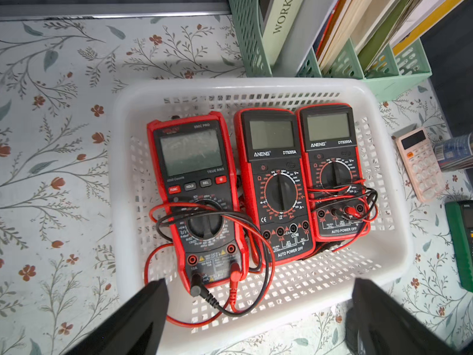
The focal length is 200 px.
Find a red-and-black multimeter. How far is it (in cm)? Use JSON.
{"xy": [276, 201], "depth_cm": 24.8}
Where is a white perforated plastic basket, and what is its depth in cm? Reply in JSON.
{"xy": [312, 284], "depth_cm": 24.8}
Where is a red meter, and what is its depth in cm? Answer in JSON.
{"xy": [329, 149], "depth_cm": 28.8}
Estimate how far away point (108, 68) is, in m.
0.308
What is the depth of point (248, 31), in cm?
32.8
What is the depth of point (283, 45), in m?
0.312
